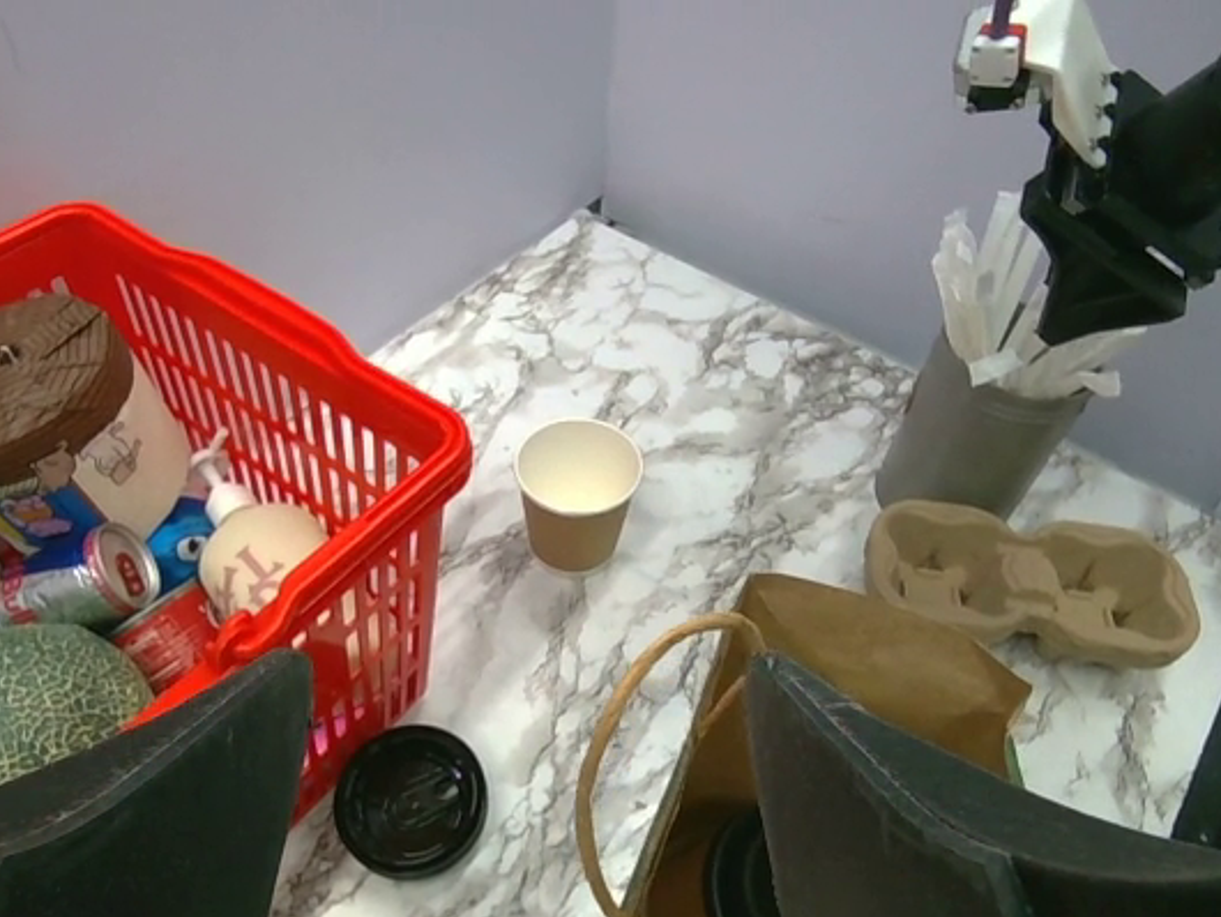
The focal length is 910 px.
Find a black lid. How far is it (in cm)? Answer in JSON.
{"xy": [411, 791], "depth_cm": 54.7}
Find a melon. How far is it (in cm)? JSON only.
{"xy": [17, 699], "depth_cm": 41.6}
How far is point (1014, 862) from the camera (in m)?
0.07
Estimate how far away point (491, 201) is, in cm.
84.4
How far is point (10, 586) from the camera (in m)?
0.48
